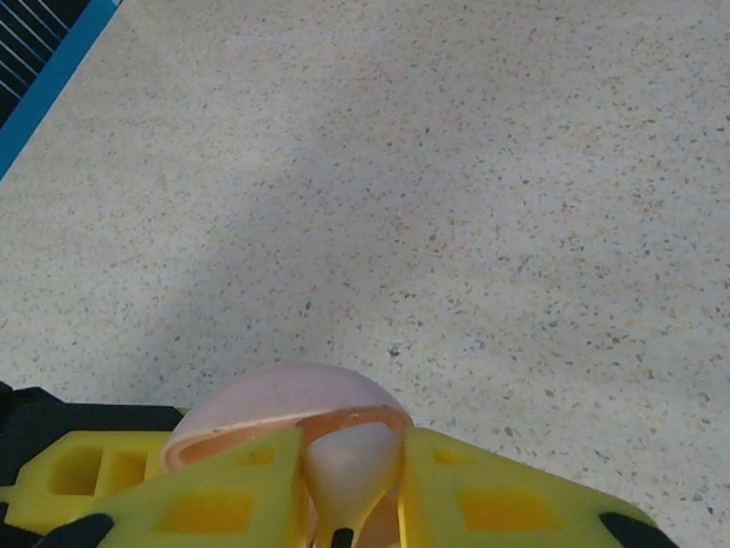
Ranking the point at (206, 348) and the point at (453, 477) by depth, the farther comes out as the point at (206, 348).
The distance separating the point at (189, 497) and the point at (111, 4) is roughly 783 millimeters.
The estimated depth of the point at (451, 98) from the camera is 372 millimeters.
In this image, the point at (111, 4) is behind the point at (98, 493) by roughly 570 millimeters.
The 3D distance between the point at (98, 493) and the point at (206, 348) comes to 238 millimeters.
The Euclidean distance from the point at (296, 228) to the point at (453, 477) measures 303 millimeters.
